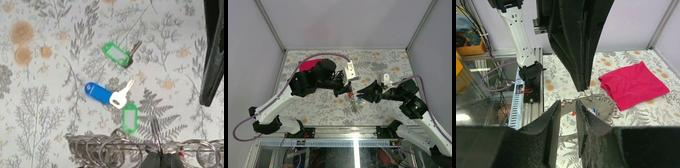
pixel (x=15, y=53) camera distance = 57 cm
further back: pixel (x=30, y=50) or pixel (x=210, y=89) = pixel (x=30, y=50)
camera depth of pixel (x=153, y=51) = 53 cm
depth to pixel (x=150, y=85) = 51 cm
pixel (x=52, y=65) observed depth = 55 cm
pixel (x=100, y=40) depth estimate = 55 cm
